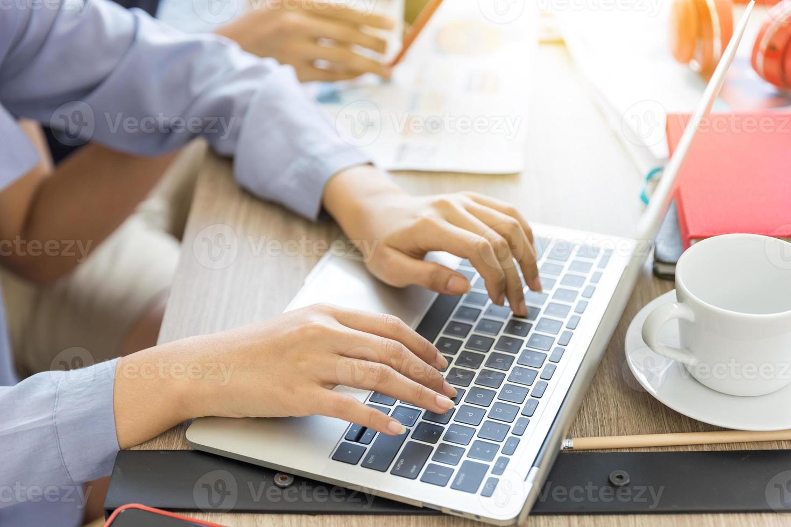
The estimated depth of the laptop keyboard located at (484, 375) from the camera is seventy-one centimetres.
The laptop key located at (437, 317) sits seventy-seven centimetres from the camera.
